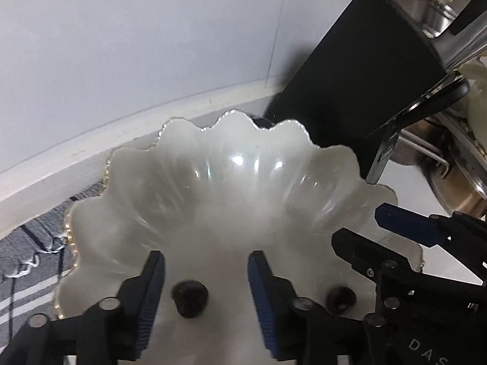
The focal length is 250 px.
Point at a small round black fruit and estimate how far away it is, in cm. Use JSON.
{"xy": [189, 296], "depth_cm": 17.6}
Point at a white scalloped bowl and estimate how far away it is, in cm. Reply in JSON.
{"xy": [205, 196], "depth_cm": 24.6}
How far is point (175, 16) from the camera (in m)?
0.190
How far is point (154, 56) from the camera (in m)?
0.212
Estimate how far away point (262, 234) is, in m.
0.234
